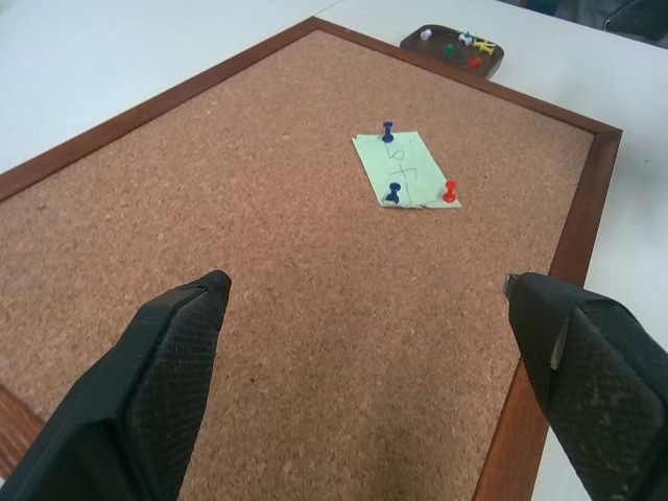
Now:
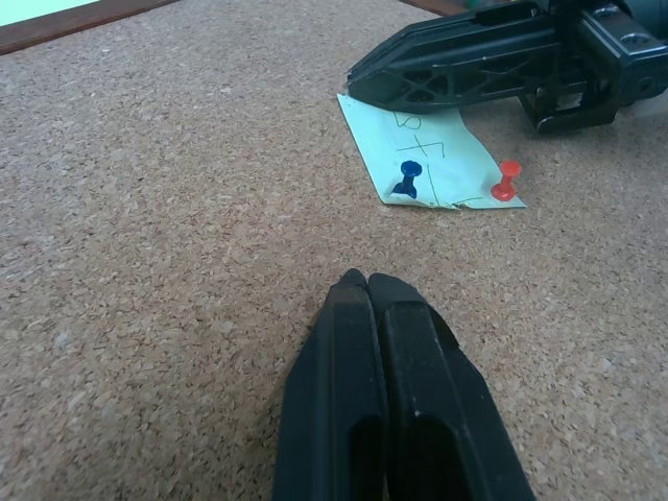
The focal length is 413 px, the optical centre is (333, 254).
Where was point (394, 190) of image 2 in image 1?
[386, 198]
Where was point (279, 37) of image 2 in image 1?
[312, 95]
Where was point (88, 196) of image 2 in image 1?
[225, 204]
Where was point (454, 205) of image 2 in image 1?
[420, 205]
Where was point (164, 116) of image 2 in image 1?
[253, 156]
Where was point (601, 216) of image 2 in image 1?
[506, 210]
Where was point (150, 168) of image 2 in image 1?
[253, 188]
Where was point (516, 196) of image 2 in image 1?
[456, 200]
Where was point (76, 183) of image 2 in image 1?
[217, 197]
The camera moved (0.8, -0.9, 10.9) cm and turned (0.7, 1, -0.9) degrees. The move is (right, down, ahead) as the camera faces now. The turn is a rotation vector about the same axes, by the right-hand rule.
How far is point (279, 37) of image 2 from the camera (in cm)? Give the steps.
In image 1: (312, 95)
Lens distortion: small
With the camera's turn undone = (312, 95) rotated by (-0.7, -1, 0.9) degrees = (307, 100)
Parallax in y = 100 − 37 = 63 px
Pixels from centre = 100 − 254 = -154 px
Depth = (focal length × move down − pixels from centre × move ahead) ÷ parallax = (413 × (-0.9) − (-154) × 10.9) ÷ 63 = (-371.7 − (-1678.6)) ÷ 63 = 1306.9 ÷ 63 = 20.7 cm
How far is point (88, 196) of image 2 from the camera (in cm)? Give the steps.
In image 1: (225, 204)
Lens distortion: small
With the camera's turn undone = (225, 204) rotated by (-0.7, -1, 0.9) degrees = (218, 207)
Parallax in x = 218 − 88 = 130 px
Pixels from centre = 218 − 333 = -115 px
Depth = (focal length × move right − pixels from centre × move ahead) ÷ parallax = (413 × 0.8 − (-115) × 10.9) ÷ 130 = (330.4 − (-1253.5)) ÷ 130 = 1583.9 ÷ 130 = 12.2 cm
